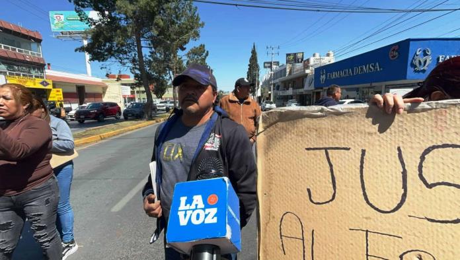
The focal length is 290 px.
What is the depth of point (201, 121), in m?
0.58
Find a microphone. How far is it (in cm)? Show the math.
Pixel: (205, 214)
Edges: (200, 259), (211, 157)
Apparent span = √((211 − 200)² + (259 − 157)²) = 103 px
Actual span ≈ 17.0 cm
Depth = focal length × actual span ÷ apparent span = 290 × 17.0 ÷ 103 = 47.9 cm
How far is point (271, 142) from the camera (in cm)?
50.5
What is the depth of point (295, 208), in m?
0.50
